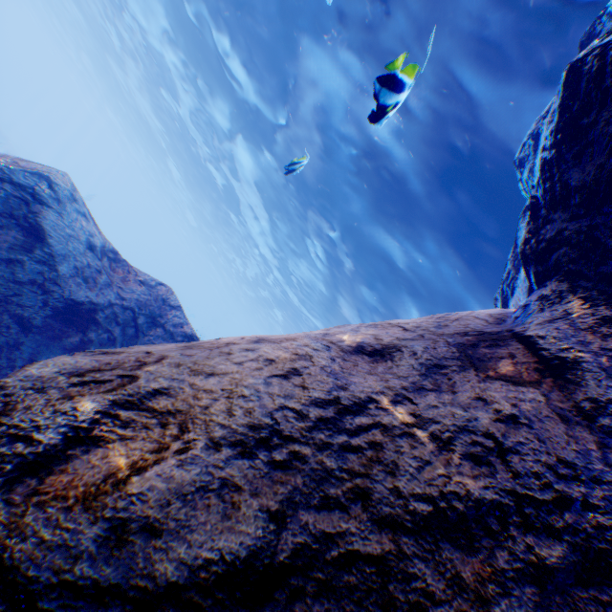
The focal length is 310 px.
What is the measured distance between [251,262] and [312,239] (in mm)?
15498

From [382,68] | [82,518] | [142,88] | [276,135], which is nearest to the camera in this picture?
[82,518]

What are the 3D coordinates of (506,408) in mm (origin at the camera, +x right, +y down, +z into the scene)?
(1077, 553, 1646)

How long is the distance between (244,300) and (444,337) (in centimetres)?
4932

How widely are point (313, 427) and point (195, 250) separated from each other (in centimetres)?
6745

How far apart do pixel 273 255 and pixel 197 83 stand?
11.2 m

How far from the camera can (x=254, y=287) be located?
36688mm

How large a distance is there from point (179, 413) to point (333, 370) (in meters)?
0.90

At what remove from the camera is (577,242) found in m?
2.23

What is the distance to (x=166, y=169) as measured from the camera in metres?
37.2

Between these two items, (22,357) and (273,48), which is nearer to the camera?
(22,357)

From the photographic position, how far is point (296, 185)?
47.0 ft

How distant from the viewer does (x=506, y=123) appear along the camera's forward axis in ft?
20.1

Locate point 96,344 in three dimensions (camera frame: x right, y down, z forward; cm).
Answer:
(-333, 61, 486)

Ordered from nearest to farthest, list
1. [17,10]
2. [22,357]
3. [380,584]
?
[380,584]
[22,357]
[17,10]

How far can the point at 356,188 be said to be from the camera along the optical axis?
11031mm

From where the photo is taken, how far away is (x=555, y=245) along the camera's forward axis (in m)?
2.37

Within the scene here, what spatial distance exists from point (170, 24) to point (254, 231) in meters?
12.2

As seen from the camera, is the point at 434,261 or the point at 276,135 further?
the point at 276,135

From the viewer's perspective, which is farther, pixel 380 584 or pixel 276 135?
pixel 276 135

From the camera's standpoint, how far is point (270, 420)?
55.6 inches

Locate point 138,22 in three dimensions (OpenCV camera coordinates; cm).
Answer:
(-978, -1652, 1783)

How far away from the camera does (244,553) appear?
1047 millimetres
